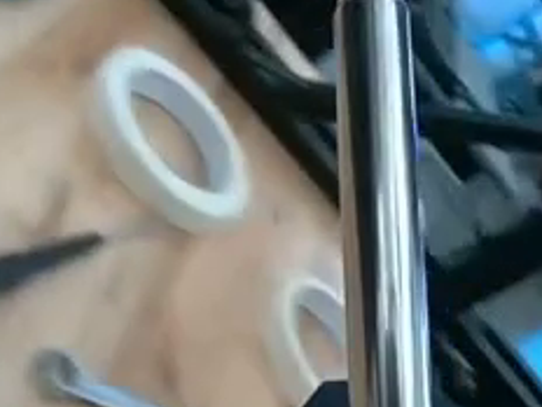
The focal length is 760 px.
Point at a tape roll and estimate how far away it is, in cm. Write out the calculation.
Location: (202, 209)
Opposite edges: (99, 72), (241, 215)
Size in pixels = √((241 - 99)² + (215 - 72)²) = 202 px
Physical size ≈ 11.2 cm
Depth = focal length · physical size / size in pixels = 760 · 11.2 / 202 = 42.1 cm
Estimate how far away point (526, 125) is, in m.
0.557
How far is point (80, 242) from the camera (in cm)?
34.6
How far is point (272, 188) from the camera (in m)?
0.538
